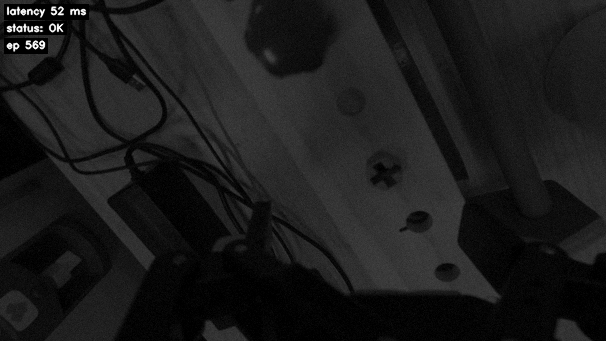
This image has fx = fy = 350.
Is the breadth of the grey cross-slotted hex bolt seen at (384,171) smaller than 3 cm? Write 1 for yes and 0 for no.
1
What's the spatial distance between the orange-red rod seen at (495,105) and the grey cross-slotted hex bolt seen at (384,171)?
9.1 cm
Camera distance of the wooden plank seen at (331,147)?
18.2 cm
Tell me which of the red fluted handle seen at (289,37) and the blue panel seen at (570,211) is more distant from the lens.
the blue panel
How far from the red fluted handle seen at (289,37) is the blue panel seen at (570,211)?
23.7 cm
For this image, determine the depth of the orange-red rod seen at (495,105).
21.0 cm
